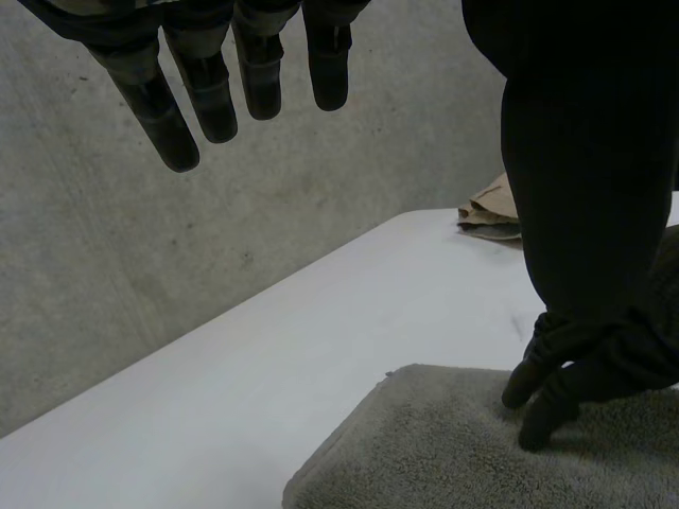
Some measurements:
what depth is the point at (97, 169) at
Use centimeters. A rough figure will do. 62
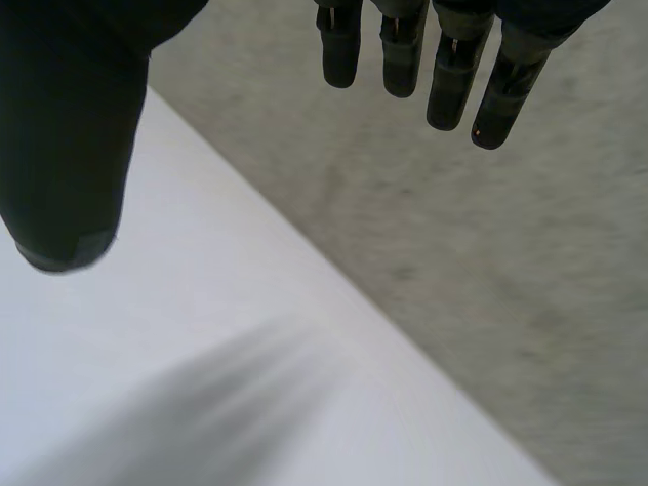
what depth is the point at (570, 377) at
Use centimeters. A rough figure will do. 54
